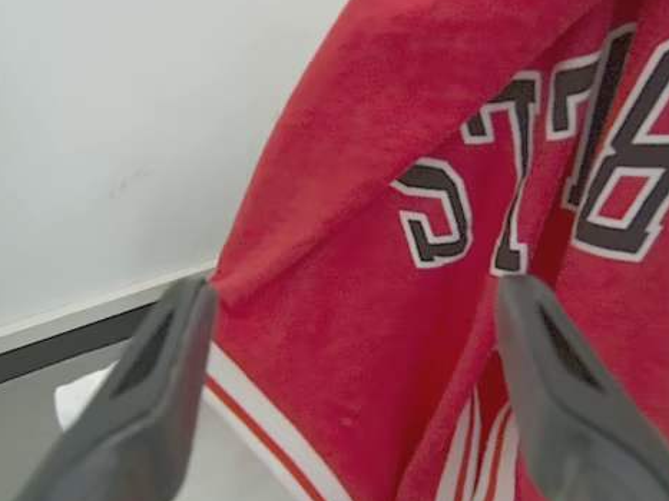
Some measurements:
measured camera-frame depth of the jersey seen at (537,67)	16.4 cm
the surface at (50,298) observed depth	75.5 cm
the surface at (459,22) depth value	15.2 cm
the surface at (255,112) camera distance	81.6 cm
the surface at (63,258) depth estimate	74.4 cm
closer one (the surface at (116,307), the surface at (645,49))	the surface at (645,49)
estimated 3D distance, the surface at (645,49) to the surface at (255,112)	68.7 cm
